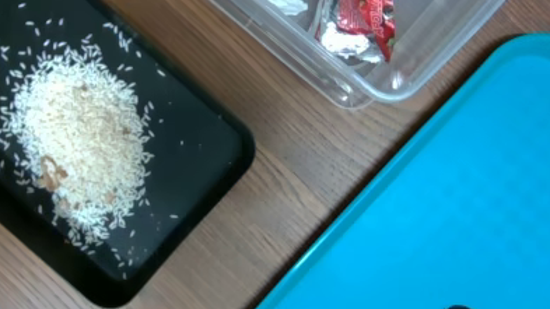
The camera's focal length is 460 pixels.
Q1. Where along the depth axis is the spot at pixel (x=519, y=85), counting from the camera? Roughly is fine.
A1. ~39 cm

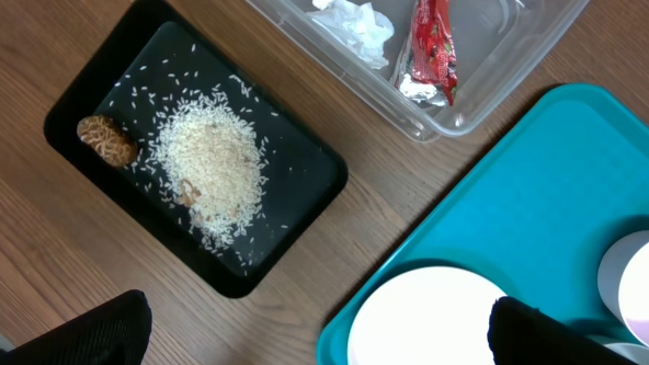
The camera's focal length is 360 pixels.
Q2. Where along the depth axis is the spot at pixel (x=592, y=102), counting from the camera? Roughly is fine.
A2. ~36 cm

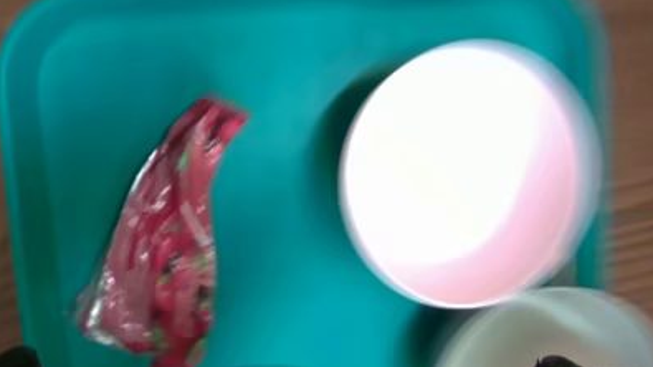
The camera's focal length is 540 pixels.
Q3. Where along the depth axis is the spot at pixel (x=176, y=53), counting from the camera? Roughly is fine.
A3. ~26 cm

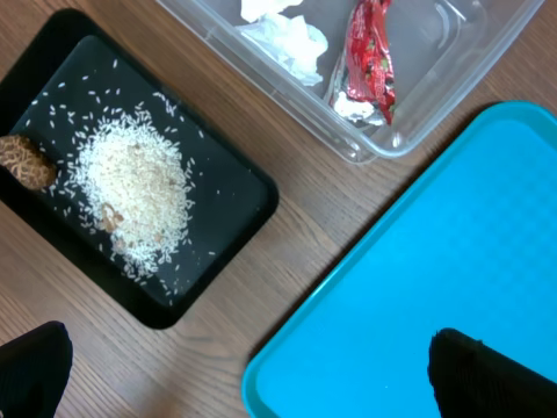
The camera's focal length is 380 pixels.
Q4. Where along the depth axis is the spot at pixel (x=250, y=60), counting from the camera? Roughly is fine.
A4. ~36 cm

